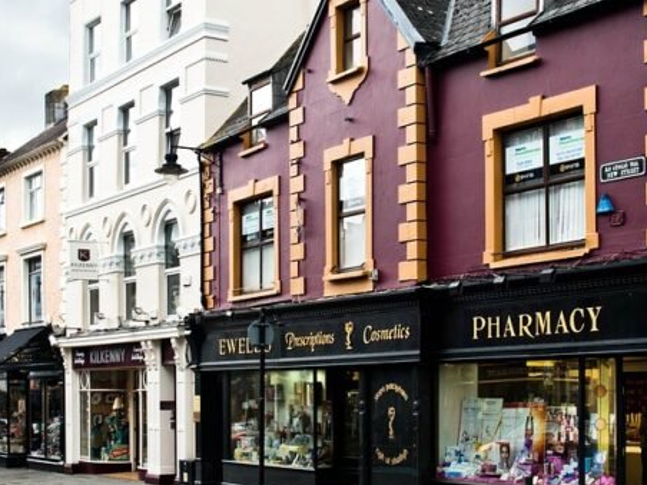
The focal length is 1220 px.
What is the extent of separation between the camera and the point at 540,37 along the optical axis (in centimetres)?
1848

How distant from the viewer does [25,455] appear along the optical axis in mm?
36286

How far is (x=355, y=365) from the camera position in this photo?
21.4 meters

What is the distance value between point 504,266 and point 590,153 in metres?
2.37

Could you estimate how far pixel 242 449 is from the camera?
83.7 ft

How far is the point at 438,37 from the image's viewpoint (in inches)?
820

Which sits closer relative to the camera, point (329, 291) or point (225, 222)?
point (329, 291)

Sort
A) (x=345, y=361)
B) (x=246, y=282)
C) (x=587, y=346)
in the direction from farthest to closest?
1. (x=246, y=282)
2. (x=345, y=361)
3. (x=587, y=346)

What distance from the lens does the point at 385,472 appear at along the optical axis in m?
20.7

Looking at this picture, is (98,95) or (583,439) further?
(98,95)

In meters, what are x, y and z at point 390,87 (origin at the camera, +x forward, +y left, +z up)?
(21.18, -1.16, 2.69)

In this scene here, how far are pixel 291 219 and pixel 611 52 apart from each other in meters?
8.51

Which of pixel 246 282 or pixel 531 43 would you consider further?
pixel 246 282

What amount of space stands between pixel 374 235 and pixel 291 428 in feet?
15.7

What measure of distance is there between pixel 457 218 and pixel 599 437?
4.46 m

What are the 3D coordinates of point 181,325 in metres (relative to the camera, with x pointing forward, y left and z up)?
(27.34, 3.15, -1.83)

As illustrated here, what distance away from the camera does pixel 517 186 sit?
18.9m

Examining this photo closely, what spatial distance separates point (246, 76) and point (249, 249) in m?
4.58

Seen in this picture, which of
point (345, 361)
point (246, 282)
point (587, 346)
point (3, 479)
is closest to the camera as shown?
point (587, 346)

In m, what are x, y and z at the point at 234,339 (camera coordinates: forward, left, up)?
(25.62, 1.85, -2.01)

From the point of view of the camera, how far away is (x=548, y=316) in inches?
696

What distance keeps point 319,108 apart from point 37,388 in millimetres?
16584

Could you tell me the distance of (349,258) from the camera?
73.4 feet
